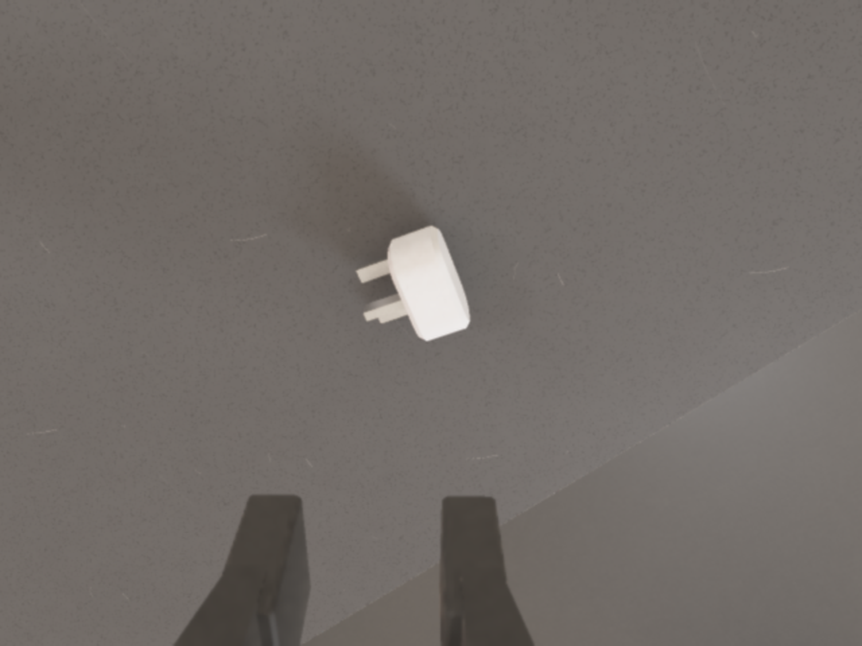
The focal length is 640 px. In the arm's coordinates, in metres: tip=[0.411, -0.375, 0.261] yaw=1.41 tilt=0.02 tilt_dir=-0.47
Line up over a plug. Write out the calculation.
Plug: at (419, 285)
Going straight down, the gripper lands at: (408, 179)
Offset right in the image ≈ 0.005 m
Offset up in the image ≈ -0.035 m
Image right, in the arm's axes = (cos(yaw), sin(yaw)) = (cos(1.41), sin(1.41)) = (0.160, 0.987)
Image up, in the arm's axes = (-sin(yaw), cos(yaw)) = (-0.987, 0.160)
Move = offset right × image right + offset up × image up = 0.005 × (0.160, 0.987) + (-0.035) × (-0.987, 0.160) = (0.035, -0.001) m
Goal = tip + move = (0.411, -0.375) + (0.035, -0.001) = (0.446, -0.376) m
Distance to move = √(0.035² + (-0.001)²) = 0.035 m
Already lined up (within 0.02 m)? 0.035 ≥ 0.02, so no
